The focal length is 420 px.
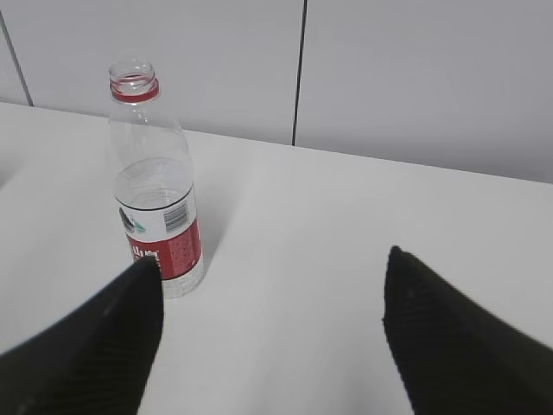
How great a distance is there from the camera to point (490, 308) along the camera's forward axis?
0.421m

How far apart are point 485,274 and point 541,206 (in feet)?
0.517

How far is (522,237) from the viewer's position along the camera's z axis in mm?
497

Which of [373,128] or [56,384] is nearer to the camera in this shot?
[56,384]

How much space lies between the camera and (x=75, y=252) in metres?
0.452

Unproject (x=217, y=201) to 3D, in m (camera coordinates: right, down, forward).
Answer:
(-0.075, 0.012, 0.521)

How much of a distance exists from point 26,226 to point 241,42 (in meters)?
0.333

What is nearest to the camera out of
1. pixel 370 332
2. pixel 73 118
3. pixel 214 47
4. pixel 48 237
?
pixel 370 332

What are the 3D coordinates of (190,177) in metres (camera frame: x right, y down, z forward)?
(-0.070, -0.011, 0.339)

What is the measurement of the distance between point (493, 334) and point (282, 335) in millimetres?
329

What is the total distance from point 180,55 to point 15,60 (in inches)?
10.21

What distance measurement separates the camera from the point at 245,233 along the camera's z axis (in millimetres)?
485

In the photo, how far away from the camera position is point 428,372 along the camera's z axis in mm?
96

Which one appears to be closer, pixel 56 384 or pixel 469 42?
pixel 56 384

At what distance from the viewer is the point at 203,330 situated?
390 mm

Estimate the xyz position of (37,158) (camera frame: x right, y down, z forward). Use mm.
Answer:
(-320, -44, 569)

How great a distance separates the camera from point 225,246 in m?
0.468

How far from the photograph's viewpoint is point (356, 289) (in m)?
0.432

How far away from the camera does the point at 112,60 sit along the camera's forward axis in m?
0.594

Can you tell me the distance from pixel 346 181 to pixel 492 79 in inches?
8.41

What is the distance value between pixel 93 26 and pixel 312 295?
0.448m

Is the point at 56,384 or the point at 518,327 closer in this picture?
the point at 56,384

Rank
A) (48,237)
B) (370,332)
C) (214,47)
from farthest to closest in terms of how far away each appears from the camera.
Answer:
(214,47), (48,237), (370,332)
